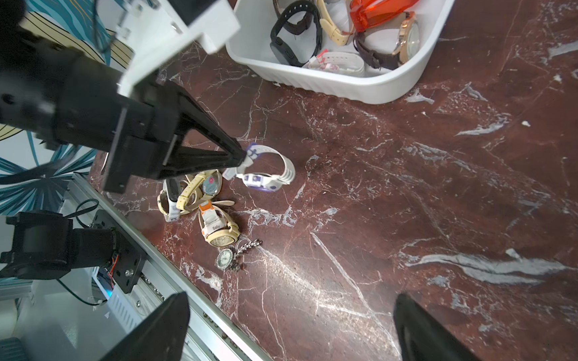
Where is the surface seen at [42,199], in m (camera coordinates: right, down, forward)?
(-0.621, 0.045, 0.562)

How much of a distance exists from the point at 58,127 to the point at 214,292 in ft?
0.82

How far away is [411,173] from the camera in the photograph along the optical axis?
8.79 inches

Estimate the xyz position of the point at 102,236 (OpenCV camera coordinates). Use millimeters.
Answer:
(-331, 93, 398)

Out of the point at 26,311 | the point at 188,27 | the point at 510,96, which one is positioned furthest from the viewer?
the point at 26,311

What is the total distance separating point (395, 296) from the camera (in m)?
0.21

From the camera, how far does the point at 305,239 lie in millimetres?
263

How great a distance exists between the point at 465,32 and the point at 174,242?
45.3 centimetres

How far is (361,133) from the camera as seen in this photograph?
253mm

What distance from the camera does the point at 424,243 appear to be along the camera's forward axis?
8.22 inches

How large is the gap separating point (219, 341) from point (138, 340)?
27.0cm

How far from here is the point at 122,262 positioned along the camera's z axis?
0.40m

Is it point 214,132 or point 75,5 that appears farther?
point 75,5

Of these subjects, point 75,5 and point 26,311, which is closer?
point 75,5

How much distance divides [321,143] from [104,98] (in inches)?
8.09

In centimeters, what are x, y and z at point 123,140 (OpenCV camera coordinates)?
(-10.2, -2.3, 13.7)

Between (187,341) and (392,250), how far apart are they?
0.974 feet

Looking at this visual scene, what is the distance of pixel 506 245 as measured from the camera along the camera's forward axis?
18.4 cm

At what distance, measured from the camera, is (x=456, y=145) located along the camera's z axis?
210 mm

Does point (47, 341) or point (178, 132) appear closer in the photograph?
point (178, 132)

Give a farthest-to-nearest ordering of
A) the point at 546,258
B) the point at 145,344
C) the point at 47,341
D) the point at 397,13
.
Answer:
the point at 47,341
the point at 397,13
the point at 546,258
the point at 145,344

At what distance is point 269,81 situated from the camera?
12.94 inches

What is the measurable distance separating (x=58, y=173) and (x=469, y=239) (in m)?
0.84
